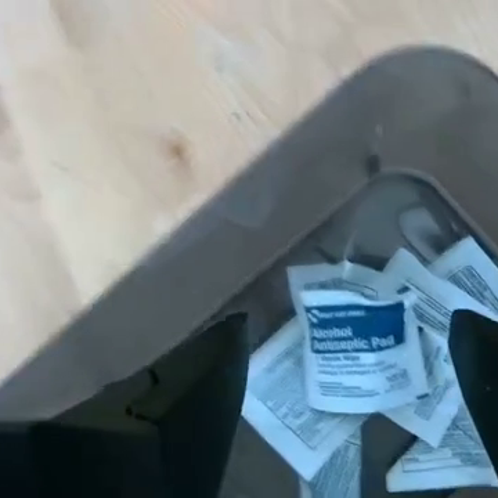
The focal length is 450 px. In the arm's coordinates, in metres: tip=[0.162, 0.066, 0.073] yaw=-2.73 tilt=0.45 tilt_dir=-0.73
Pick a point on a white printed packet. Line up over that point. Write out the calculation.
White printed packet: at (363, 352)
Going straight down, the gripper lands at: (366, 307)
Error right in the image ~ -0.002 m
Error up in the image ~ -0.017 m
Image right, in the arm's axes = (cos(yaw), sin(yaw)) = (cos(-2.73), sin(-2.73)) = (-0.916, -0.400)
Image up, in the arm's axes = (-sin(yaw), cos(yaw)) = (0.400, -0.916)
Move = error right * image right + error up * image up = -0.002 * (-0.916, -0.400) + (-0.017) * (0.400, -0.916) = (-0.005, 0.016) m
Goal = tip + move = (0.162, 0.066) + (-0.005, 0.016) = (0.157, 0.082) m
Length of the move = sqrt((-0.005)**2 + 0.016**2) = 0.017 m
Already lined up (within 0.02 m)? 0.017 < 0.02, so yes
